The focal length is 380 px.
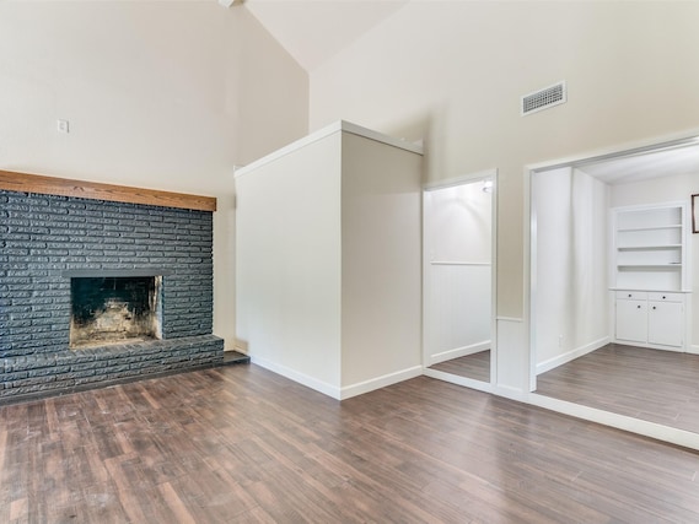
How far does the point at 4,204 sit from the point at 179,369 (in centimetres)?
248

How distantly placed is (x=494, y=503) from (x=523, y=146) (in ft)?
9.82

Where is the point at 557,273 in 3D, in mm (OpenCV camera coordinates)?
(2637, 140, 4691)

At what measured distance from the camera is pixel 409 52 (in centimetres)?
467

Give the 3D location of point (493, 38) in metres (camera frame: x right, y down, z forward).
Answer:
(1.46, -2.27, 3.78)

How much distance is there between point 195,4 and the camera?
5123mm

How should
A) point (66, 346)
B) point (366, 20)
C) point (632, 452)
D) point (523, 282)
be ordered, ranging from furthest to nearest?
point (366, 20) → point (66, 346) → point (523, 282) → point (632, 452)

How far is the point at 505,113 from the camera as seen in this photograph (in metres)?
3.68

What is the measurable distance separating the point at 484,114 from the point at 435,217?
133 cm

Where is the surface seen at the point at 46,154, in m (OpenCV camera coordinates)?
(-3.30, -1.18, 4.21)

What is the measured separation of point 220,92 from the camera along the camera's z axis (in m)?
5.40

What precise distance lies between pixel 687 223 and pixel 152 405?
729 cm

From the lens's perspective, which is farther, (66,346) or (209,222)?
(209,222)

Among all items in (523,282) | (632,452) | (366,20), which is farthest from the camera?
(366,20)

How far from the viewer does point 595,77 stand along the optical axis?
3088 millimetres

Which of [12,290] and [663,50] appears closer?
[663,50]

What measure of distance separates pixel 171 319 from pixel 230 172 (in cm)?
219

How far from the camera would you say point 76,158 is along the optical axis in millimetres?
4383

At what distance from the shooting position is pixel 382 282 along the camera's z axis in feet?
13.2

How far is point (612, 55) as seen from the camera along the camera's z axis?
3.00 meters

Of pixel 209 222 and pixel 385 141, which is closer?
pixel 385 141

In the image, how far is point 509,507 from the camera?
1.99 meters

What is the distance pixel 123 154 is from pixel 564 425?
5485 millimetres
